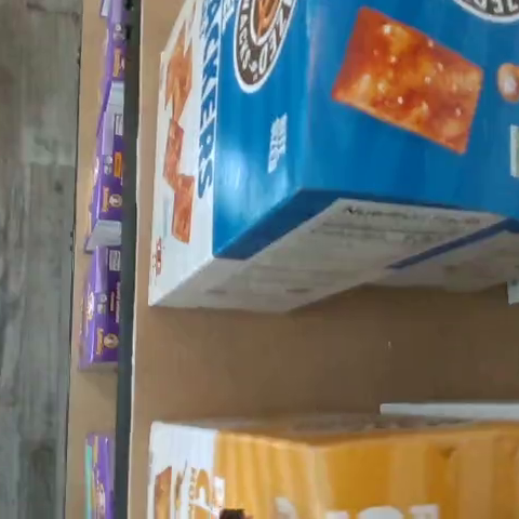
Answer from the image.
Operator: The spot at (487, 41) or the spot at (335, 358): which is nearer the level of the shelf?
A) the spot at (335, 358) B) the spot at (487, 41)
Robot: A
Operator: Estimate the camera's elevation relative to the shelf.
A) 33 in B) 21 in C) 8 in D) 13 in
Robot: D
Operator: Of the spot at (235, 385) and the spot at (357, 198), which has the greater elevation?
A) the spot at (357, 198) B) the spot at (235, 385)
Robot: A
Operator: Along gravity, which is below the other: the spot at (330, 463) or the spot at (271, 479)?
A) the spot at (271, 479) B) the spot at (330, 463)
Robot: A
